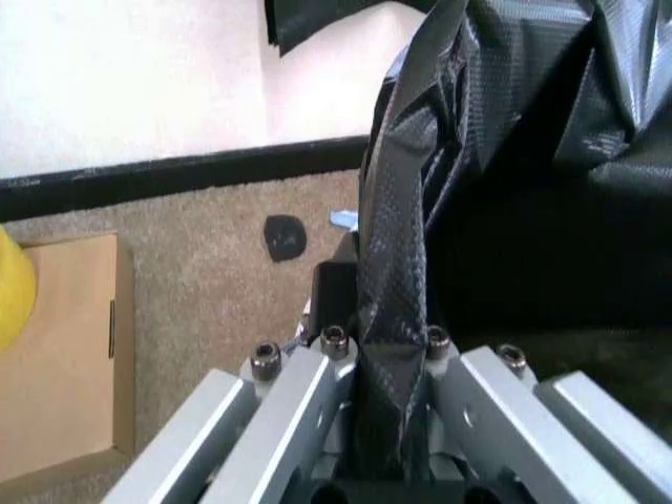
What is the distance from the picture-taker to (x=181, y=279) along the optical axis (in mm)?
450

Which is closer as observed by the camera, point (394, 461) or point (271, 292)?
point (394, 461)

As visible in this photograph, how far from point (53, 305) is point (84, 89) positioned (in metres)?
0.175

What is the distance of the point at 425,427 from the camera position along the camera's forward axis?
0.090m

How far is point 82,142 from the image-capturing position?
15.93 inches

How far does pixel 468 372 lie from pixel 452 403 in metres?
0.011

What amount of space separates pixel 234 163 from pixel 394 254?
44.8 centimetres

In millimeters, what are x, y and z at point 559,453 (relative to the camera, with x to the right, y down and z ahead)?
(39, 26, 59)

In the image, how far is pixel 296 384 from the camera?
7.6cm

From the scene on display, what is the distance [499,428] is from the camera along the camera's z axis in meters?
0.068

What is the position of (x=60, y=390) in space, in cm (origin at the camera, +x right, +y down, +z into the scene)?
(-26.3, 9.8, 32.3)

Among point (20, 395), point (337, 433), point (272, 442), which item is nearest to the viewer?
point (272, 442)

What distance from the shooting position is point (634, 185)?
125mm

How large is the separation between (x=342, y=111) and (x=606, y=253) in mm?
411

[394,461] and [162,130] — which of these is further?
[162,130]

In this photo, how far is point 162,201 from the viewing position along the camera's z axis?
0.487m

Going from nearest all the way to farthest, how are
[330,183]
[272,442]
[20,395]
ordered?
[272,442] → [20,395] → [330,183]

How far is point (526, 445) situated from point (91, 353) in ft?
1.312

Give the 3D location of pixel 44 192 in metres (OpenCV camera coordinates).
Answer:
(-0.364, -0.058, 0.423)

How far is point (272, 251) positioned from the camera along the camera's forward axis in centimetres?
49.4

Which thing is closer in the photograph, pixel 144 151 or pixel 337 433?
pixel 337 433

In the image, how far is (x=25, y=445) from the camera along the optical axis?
0.988 ft

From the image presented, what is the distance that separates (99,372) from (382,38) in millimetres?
435
